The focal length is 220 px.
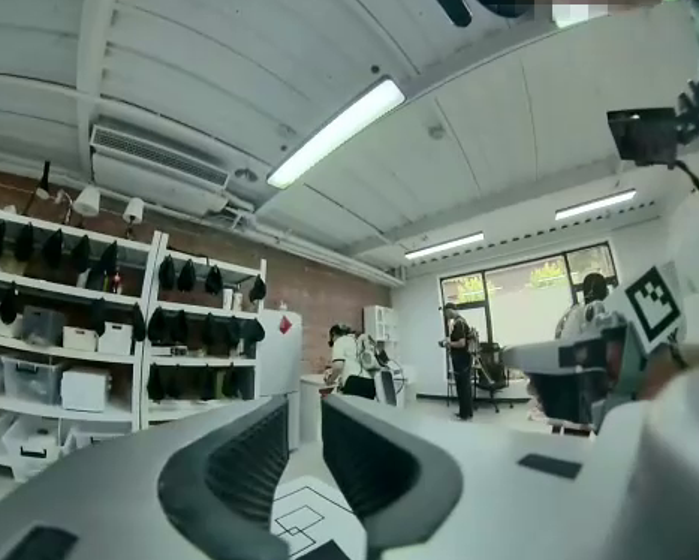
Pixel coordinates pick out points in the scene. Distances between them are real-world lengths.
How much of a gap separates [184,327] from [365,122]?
2076 mm

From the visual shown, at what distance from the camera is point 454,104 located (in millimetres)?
1625

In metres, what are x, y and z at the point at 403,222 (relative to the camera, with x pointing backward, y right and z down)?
(-3.598, 0.872, -0.913)

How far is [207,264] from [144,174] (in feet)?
3.787

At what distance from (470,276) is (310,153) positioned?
4481mm

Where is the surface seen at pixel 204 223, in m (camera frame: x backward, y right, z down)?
(-2.408, -1.791, -0.724)

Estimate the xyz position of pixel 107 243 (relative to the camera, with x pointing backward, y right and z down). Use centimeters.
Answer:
(-113.7, -186.6, -30.4)

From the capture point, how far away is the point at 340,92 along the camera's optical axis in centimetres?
151.1

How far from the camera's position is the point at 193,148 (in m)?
1.763

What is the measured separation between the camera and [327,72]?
133.5 centimetres

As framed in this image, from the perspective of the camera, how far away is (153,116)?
47.69 inches

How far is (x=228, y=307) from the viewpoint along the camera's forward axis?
1933mm

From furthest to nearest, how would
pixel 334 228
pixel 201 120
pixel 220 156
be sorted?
pixel 334 228
pixel 220 156
pixel 201 120

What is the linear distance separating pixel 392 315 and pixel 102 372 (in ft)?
17.235

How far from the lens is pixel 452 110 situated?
1.686 m

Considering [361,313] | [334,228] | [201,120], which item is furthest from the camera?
[361,313]

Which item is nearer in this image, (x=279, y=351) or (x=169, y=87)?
(x=169, y=87)

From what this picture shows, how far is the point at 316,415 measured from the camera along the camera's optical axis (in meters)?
2.676

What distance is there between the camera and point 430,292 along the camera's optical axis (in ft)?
17.237

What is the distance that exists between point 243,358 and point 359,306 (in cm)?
308.7

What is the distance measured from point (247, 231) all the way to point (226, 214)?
0.354 metres

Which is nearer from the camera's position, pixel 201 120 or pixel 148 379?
pixel 148 379

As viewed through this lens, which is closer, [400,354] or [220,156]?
[220,156]
